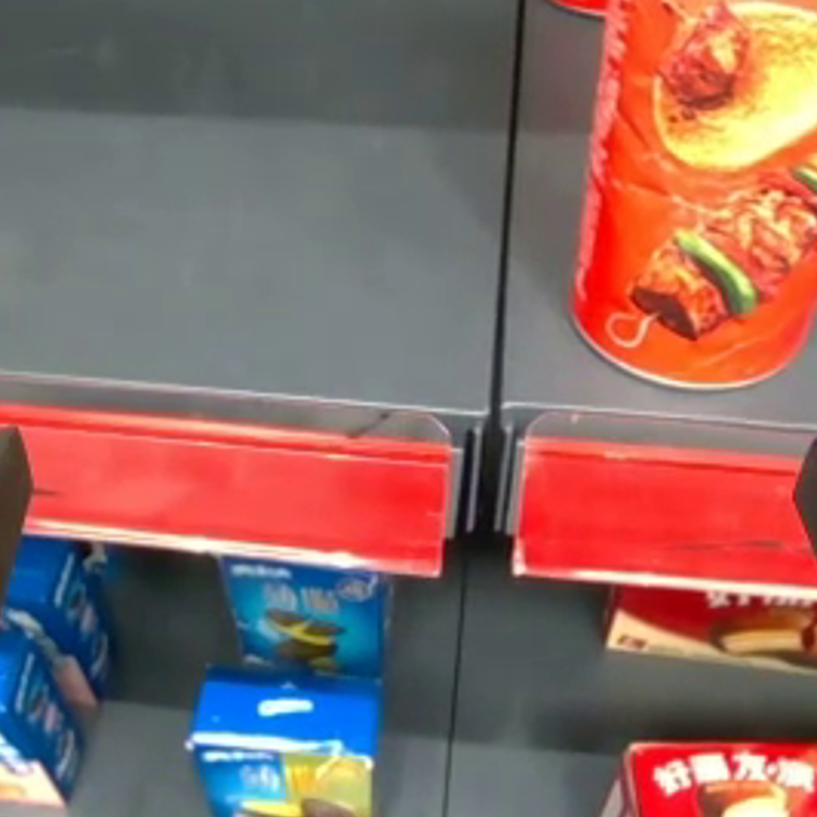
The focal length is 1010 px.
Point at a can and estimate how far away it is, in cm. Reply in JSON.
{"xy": [772, 38], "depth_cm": 19.7}
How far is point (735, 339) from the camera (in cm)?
25.6
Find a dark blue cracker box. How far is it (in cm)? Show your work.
Pixel: (287, 726)
Edge pixels: (191, 748), (372, 762)
Span in the image = sqrt((372 - 191)**2 + (762 - 748)**2) = 182 px
True span ~ 9.0 cm
Distance from the camera = focal length * true span / span in the image = 1010 * 9.0 / 182 = 49.9 cm
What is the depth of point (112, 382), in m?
0.28
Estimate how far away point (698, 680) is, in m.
0.62
